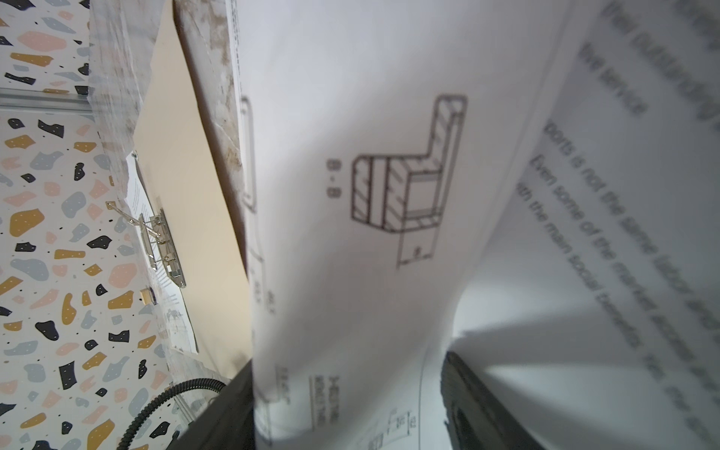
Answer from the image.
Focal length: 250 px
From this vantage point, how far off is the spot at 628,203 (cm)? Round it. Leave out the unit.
6

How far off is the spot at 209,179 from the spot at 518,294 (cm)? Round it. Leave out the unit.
22

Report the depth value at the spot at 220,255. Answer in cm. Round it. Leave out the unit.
23

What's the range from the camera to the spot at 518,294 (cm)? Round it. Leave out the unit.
7

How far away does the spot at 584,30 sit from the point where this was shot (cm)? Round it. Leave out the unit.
6

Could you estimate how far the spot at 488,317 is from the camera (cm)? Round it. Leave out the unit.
8

